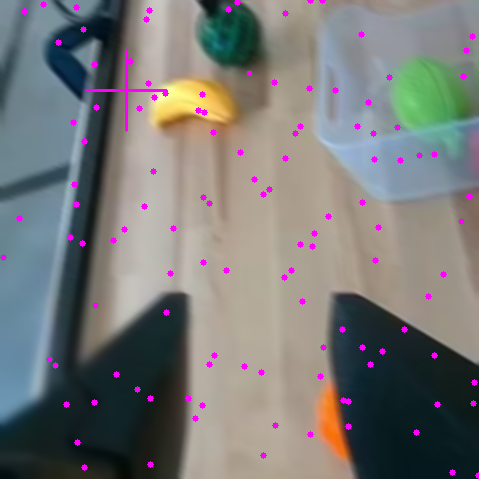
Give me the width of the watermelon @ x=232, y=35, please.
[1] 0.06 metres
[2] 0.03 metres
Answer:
1
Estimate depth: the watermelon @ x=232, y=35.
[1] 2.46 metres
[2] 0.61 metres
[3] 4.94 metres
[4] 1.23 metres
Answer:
2
